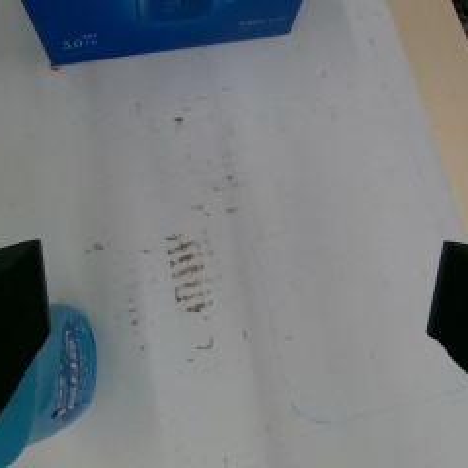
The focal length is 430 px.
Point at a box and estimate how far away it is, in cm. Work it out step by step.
Pixel: (166, 24)
Opposite edges: (38, 33), (289, 33)
Size in the image = 289 - 38 = 251 px
Actual size: about 24.6 cm
Distance = focal length * actual size / size in the image = 430 * 24.6 / 251 = 42.1 cm
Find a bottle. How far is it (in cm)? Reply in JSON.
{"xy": [63, 375], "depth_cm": 26.1}
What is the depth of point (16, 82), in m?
0.415
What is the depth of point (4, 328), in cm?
7.7
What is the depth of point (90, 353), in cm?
34.0
